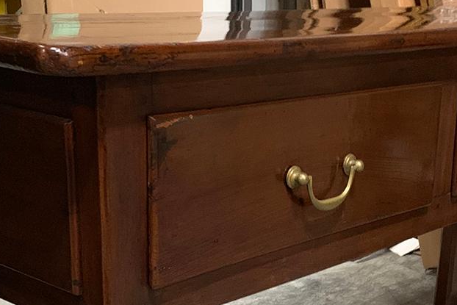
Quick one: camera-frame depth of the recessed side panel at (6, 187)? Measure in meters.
1.843
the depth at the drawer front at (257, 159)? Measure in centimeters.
189.5
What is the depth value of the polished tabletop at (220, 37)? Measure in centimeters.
185.9
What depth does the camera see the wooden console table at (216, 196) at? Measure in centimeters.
184.4
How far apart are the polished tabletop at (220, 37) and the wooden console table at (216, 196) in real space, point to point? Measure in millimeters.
252
